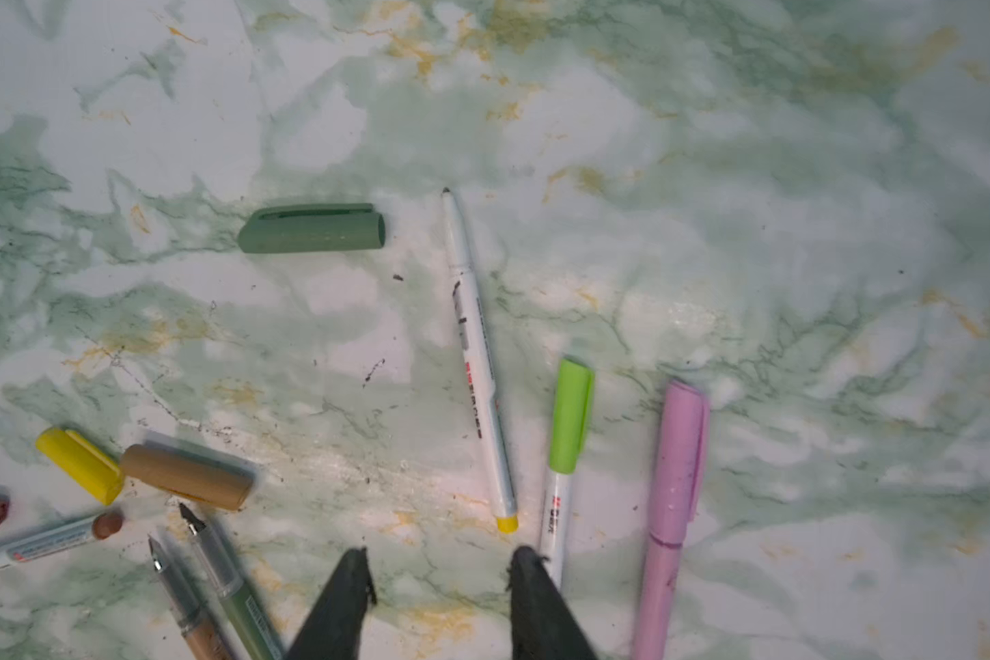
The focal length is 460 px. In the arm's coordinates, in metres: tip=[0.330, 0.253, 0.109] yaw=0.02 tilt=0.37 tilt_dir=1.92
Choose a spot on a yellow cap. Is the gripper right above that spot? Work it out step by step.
Yellow cap: at (67, 449)
Going straight down, the gripper lands at: (458, 413)
Offset right in the picture ≈ -0.177 m
Offset up in the picture ≈ -0.020 m
Picture right, in the arm's axes = (cos(yaw), sin(yaw)) = (cos(0.02), sin(0.02)) = (1.000, 0.020)
Picture up, in the arm's axes = (-sin(yaw), cos(yaw)) = (-0.020, 1.000)
Move = offset right × picture right + offset up × picture up = -0.177 × (1.000, 0.020) + (-0.020) × (-0.020, 1.000) = (-0.177, -0.024) m
New position = tip + move = (0.330, 0.253) + (-0.177, -0.024) = (0.153, 0.229) m
Distance to move = √((-0.177)² + (-0.024)²) = 0.179 m
Lined up (within 0.02 m)? 0.179 ≥ 0.02, so no
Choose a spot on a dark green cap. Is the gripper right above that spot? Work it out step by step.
Dark green cap: at (309, 227)
Going straight down, the gripper lands at: (458, 413)
Offset right in the picture ≈ -0.057 m
Offset up in the picture ≈ 0.071 m
Picture right, in the arm's axes = (cos(yaw), sin(yaw)) = (cos(0.02), sin(0.02)) = (1.000, 0.020)
Picture up, in the arm's axes = (-sin(yaw), cos(yaw)) = (-0.020, 1.000)
Move = offset right × picture right + offset up × picture up = -0.057 × (1.000, 0.020) + 0.071 × (-0.020, 1.000) = (-0.058, 0.070) m
New position = tip + move = (0.330, 0.253) + (-0.058, 0.070) = (0.272, 0.323) m
Distance to move = √((-0.058)² + 0.070²) = 0.091 m
Lined up (within 0.02 m)? 0.091 ≥ 0.02, so no
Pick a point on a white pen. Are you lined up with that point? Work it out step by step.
White pen: at (469, 310)
Going straight down, the gripper lands at: (458, 413)
Offset right in the picture ≈ 0.004 m
Offset up in the picture ≈ 0.041 m
Picture right, in the arm's axes = (cos(yaw), sin(yaw)) = (cos(0.02), sin(0.02)) = (1.000, 0.020)
Picture up, in the arm's axes = (-sin(yaw), cos(yaw)) = (-0.020, 1.000)
Move = offset right × picture right + offset up × picture up = 0.004 × (1.000, 0.020) + 0.041 × (-0.020, 1.000) = (0.003, 0.041) m
New position = tip + move = (0.330, 0.253) + (0.003, 0.041) = (0.333, 0.294) m
Distance to move = √(0.003² + 0.041²) = 0.041 m
Lined up (within 0.02 m)? 0.041 ≥ 0.02, so no
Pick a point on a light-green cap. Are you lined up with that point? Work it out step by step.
Light-green cap: at (573, 376)
Going straight down, the gripper lands at: (458, 413)
Offset right in the picture ≈ 0.043 m
Offset up in the picture ≈ 0.019 m
Picture right, in the arm's axes = (cos(yaw), sin(yaw)) = (cos(0.02), sin(0.02)) = (1.000, 0.020)
Picture up, in the arm's axes = (-sin(yaw), cos(yaw)) = (-0.020, 1.000)
Move = offset right × picture right + offset up × picture up = 0.043 × (1.000, 0.020) + 0.019 × (-0.020, 1.000) = (0.043, 0.020) m
New position = tip + move = (0.330, 0.253) + (0.043, 0.020) = (0.373, 0.273) m
Distance to move = √(0.043² + 0.020²) = 0.047 m
Lined up (within 0.02 m)? 0.047 ≥ 0.02, so no
